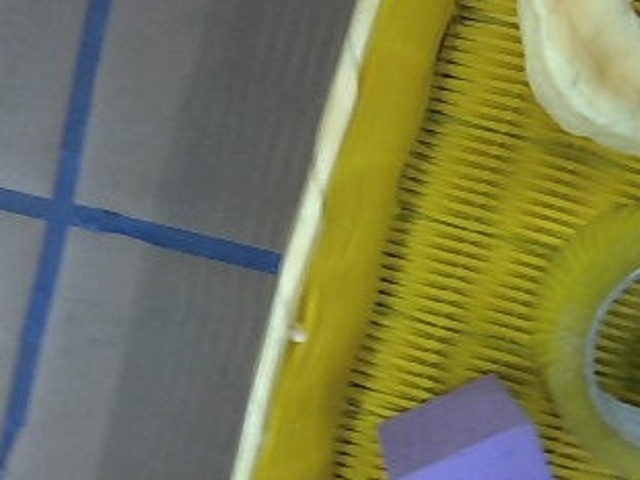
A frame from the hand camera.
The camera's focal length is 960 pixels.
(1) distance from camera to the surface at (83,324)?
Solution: 43.7 centimeters, roughly.
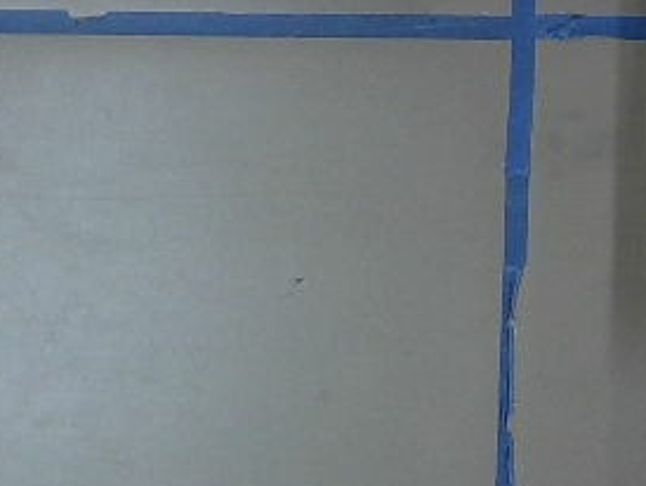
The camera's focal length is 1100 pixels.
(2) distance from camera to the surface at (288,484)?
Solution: 49.6 centimeters, roughly.
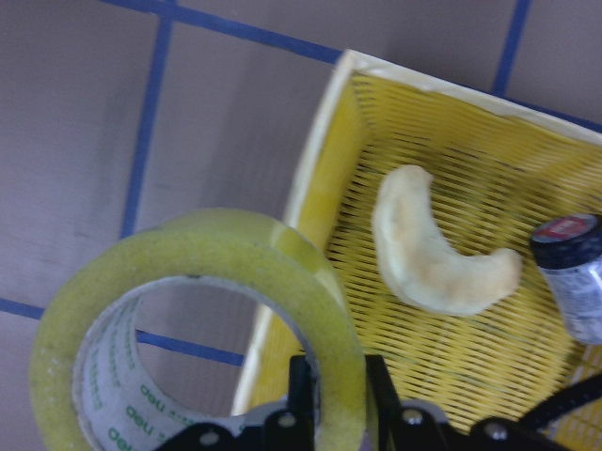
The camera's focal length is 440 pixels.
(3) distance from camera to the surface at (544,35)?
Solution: 29.9 centimeters, roughly.
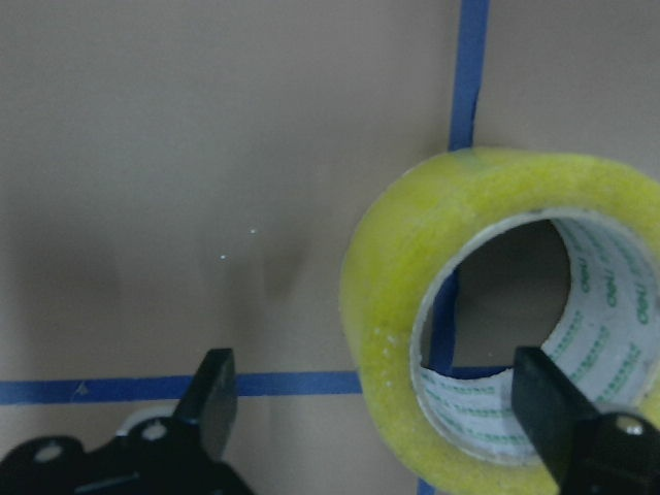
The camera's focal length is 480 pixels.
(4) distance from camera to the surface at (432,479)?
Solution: 15.1 centimeters, roughly.
